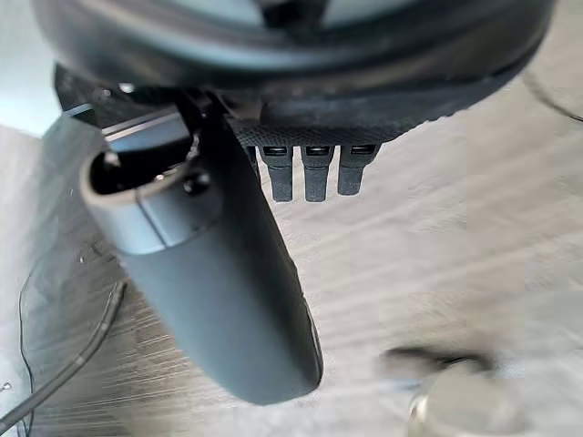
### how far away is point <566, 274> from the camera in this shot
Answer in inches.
18.6 in

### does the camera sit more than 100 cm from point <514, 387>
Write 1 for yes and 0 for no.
0

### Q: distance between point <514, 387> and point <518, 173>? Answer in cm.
39.4 cm

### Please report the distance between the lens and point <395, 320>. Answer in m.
0.599 m

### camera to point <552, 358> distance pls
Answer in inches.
18.2 in

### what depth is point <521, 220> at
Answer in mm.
517 mm

